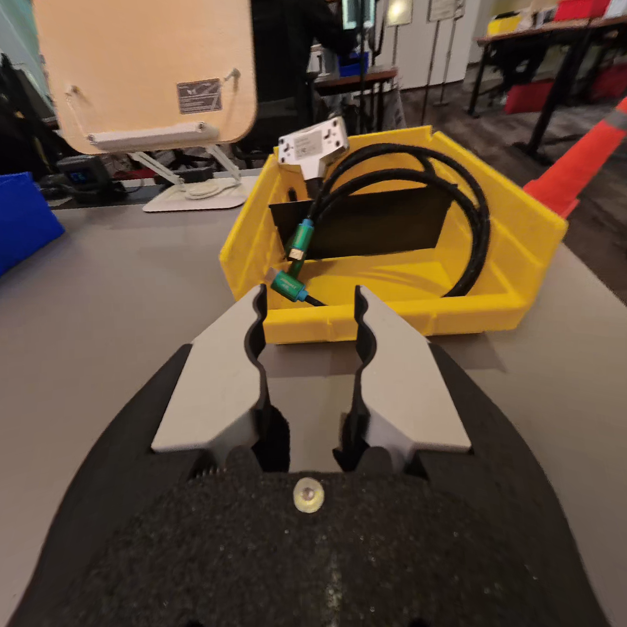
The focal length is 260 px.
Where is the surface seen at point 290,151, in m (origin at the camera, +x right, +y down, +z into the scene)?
(-0.030, -0.214, 0.348)

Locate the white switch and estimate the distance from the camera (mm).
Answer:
[313,145], 333 mm

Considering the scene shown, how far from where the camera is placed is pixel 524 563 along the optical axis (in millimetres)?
42

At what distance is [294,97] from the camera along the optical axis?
1.483m

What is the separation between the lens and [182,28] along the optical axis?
0.377 metres

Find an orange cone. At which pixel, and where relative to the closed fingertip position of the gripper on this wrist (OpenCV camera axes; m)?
(576, 162), offset (1.340, -0.751, 1.186)

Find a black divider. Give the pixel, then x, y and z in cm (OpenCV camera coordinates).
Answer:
[373,224], at (6.8, -10.1, 29.9)

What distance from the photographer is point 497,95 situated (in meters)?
3.651

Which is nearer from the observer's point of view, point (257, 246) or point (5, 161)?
point (257, 246)

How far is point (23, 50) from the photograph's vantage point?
13.367 feet

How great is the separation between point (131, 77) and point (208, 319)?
0.420 meters

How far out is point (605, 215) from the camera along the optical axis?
1487 mm

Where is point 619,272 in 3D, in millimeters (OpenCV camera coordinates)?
(1360, -183, 1168)

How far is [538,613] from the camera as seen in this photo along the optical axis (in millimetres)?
37

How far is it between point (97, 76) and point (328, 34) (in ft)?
5.302

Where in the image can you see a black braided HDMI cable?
(474, 237)

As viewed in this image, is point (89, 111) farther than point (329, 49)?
No

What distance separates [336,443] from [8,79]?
1.737 m

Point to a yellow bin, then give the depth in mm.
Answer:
(391, 314), 107 mm

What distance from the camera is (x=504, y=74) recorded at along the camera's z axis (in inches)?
126.64

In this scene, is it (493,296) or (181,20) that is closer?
(493,296)

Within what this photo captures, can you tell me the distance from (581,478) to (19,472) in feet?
1.226
